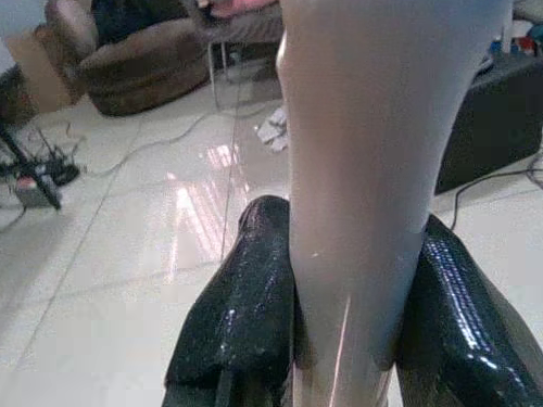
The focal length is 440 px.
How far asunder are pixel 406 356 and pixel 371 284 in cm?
1.9

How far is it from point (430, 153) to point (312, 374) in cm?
4.7

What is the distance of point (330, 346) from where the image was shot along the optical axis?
0.240 ft

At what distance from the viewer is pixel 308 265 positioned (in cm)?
6.5

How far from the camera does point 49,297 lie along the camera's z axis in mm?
1285

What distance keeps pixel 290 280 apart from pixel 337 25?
36mm

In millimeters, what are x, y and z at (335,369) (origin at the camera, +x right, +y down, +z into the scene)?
(11, 29, 77)

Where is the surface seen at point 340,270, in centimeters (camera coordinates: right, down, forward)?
(1.0, 1.0, 6.3)

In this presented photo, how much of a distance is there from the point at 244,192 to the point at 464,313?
137.7 cm

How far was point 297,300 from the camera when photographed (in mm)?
71

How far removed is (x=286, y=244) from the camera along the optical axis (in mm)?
68

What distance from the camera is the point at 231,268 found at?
6.6cm

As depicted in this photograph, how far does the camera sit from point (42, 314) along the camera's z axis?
123.9 centimetres

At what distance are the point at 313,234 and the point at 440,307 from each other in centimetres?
2.0

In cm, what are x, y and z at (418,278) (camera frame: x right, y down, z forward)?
(2.3, 1.2, 6.8)

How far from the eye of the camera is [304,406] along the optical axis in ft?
0.293

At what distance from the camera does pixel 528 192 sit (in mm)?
1093
